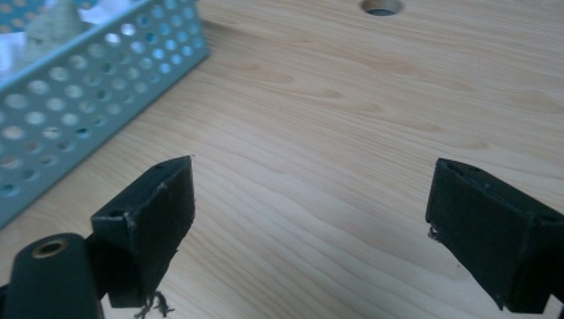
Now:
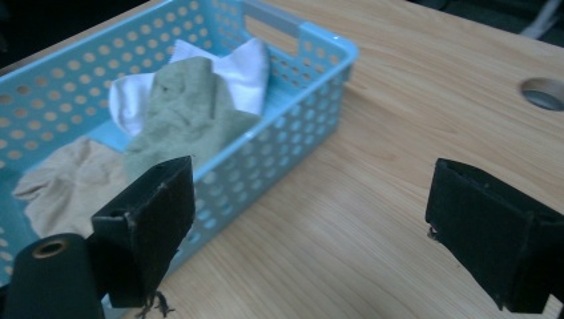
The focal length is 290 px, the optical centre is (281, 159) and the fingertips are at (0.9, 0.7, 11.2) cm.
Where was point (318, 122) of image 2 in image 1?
[180, 41]
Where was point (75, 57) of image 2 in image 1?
out of view
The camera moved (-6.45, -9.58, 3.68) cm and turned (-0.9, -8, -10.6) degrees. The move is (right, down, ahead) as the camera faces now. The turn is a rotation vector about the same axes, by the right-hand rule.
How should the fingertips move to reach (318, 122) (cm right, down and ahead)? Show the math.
Match in image 1: (180, 41)
Lens distortion: small
With the camera's turn undone = (180, 41) rotated by (0.9, 8, 10.6) degrees = (246, 27)
Disparity in y = 27 - 122 = -95 px
Pixels from centre = 27 - 159 = -132 px
Depth = (focal length * move down - pixels from centre * move ahead) / disparity = (290 * (-9.58) - (-132) * 3.68) / (-95) = (-2778.2 - (-485.76)) / (-95) = -2292.44 / (-95) = 24.1 cm
Right of the camera = (x - centre x) * depth / focal length = (318 - 281) * 24.1 / 290 = 3.1 cm
Down from the camera = (y - centre y) * depth / focal length = (122 - 159) * 24.1 / 290 = -3.1 cm
Offset = (right, down, depth) - fingertips = (3.1, -3.1, 24.1) - (0.9, 0.7, 11.2) = (2.2, -3.8, 12.9) cm
Between the fingers? no
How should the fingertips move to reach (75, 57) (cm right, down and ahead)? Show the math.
Match in image 1: out of view, so can't triangulate
Depth by eye: about 26.3 cm
Right of the camera: about -18.9 cm
Down from the camera: about -9.3 cm
Offset = (right, down, depth) - fingertips = (-18.9, -9.3, 26.3) - (0.9, 0.7, 11.2) = (-19.8, -10.0, 15.1) cm
Between the fingers? no
